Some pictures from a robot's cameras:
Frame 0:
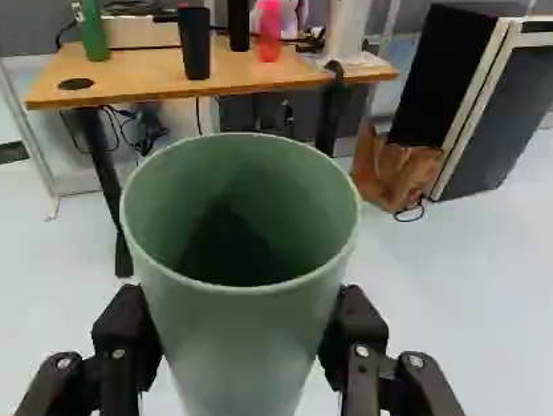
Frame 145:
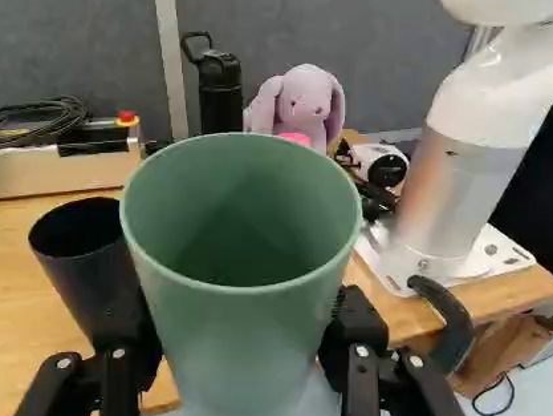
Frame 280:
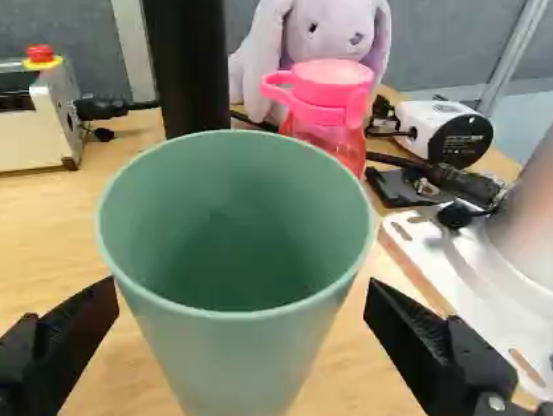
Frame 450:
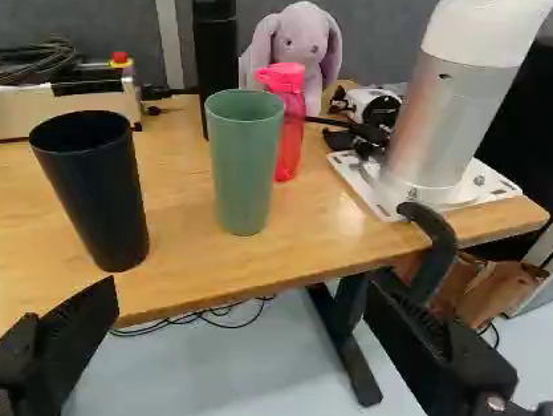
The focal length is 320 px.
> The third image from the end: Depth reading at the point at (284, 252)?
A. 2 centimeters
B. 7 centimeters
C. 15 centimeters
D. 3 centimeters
C
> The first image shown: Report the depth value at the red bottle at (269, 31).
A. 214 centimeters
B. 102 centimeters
B
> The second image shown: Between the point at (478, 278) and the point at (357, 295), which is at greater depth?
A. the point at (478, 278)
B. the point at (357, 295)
A
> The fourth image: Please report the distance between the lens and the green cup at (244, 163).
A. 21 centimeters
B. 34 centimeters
B
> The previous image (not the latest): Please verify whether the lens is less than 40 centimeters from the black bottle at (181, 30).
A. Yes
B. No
A
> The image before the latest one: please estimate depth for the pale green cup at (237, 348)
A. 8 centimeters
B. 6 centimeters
A
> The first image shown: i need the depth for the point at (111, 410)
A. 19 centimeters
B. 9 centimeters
B
